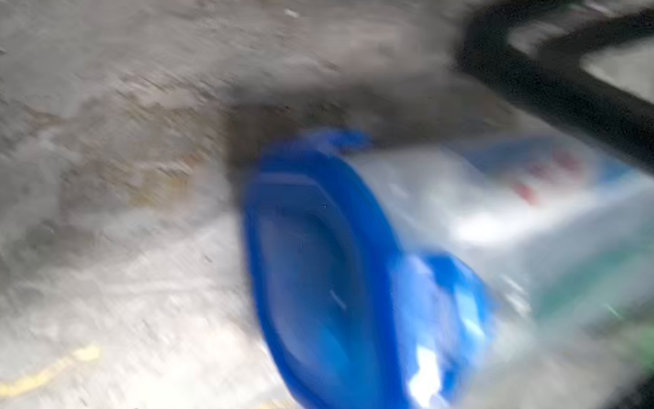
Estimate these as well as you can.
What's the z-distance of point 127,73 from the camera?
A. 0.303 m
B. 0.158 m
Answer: B. 0.158 m
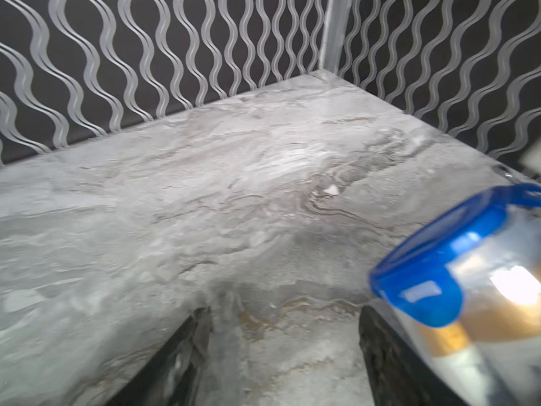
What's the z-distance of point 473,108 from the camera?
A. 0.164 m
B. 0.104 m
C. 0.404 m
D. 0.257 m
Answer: C. 0.404 m
